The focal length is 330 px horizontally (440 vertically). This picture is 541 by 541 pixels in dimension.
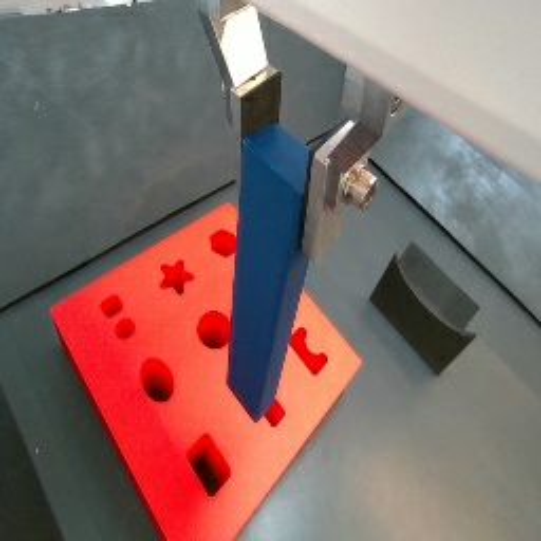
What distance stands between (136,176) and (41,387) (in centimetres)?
21.7

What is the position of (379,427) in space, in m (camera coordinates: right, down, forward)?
(0.135, 0.136, 0.386)

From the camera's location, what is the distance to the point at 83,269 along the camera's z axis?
1.318 feet

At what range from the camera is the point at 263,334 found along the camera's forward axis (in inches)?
7.09

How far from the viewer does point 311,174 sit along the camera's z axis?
11.7 centimetres

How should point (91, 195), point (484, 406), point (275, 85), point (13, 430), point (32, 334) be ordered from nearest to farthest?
point (275, 85) < point (13, 430) < point (32, 334) < point (91, 195) < point (484, 406)

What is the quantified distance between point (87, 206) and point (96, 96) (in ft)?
0.328

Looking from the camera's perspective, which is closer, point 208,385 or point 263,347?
point 263,347

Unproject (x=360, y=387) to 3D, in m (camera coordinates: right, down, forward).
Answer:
(0.119, 0.106, 0.408)

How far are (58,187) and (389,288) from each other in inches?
16.72

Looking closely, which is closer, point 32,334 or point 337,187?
point 337,187

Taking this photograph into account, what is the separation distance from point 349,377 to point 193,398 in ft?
0.537

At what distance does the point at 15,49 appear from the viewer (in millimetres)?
345

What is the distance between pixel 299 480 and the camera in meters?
0.337

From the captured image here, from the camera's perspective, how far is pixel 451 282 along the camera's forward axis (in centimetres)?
49.1

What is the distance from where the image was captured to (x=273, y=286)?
156 mm

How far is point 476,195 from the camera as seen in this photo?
587 mm

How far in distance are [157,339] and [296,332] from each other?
0.489 ft

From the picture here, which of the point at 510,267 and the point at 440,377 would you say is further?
the point at 510,267

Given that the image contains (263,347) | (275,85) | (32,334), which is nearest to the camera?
(275,85)

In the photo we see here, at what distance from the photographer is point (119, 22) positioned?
0.407 metres

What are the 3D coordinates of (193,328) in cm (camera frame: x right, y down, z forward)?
(-7.2, 4.3, 33.7)

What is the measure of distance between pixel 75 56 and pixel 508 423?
2.089ft
